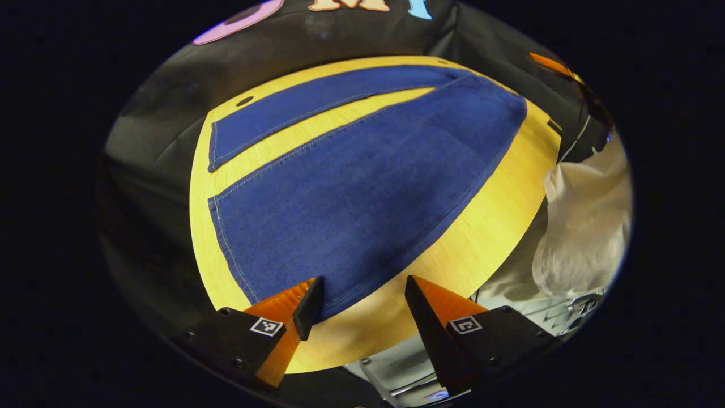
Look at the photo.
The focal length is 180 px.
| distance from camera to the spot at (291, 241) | 0.156 m |
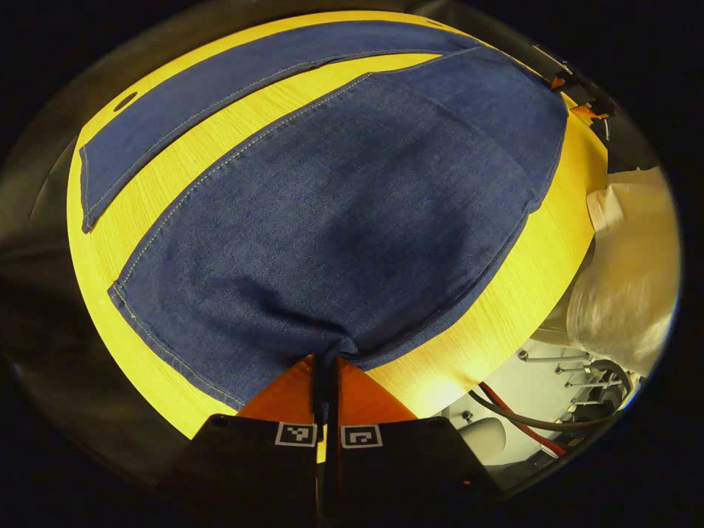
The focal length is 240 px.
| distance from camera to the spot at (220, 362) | 0.132 m |
